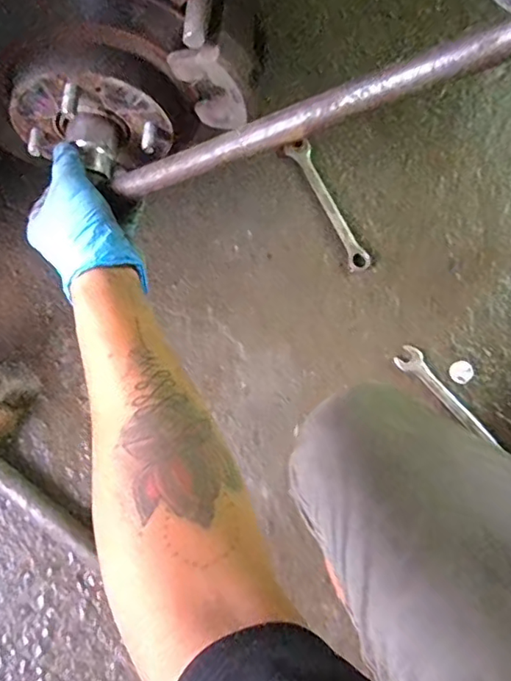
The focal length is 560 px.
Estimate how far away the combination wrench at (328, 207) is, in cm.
81.4
